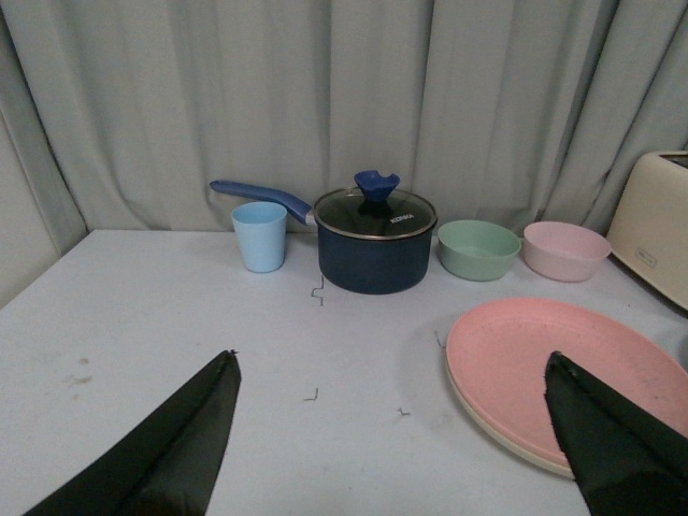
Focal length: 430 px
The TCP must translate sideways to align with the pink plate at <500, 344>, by one hundred sixty-nine millimetres right.
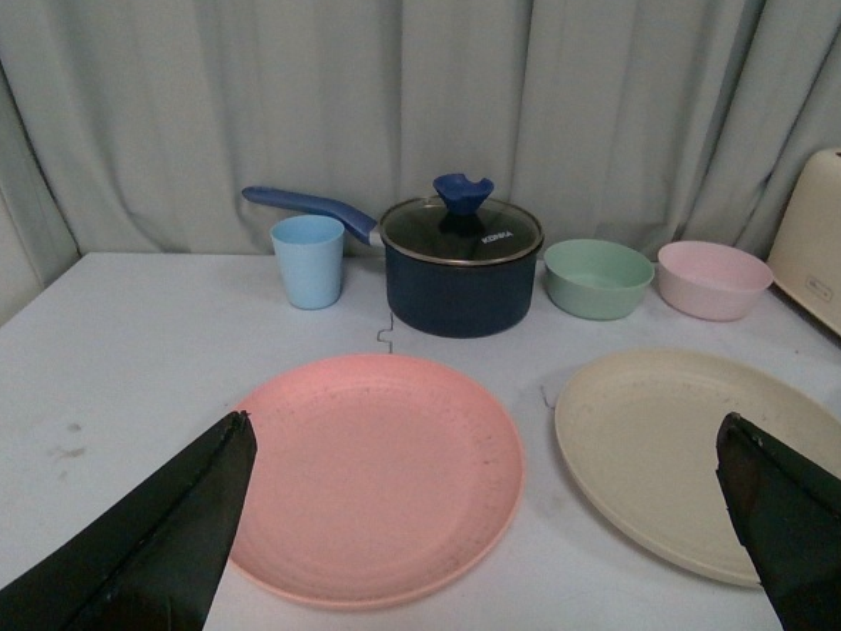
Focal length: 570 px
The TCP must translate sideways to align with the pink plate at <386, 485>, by thirty-five millimetres left.
